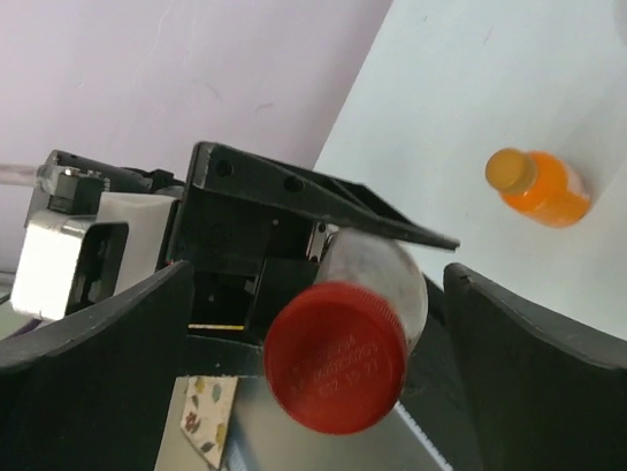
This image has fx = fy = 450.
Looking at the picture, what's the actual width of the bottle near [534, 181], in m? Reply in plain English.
Somewhere near 0.061m.
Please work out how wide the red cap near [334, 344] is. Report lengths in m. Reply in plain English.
About 0.039m, judging by the image.
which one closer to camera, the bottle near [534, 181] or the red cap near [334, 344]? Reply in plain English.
the red cap
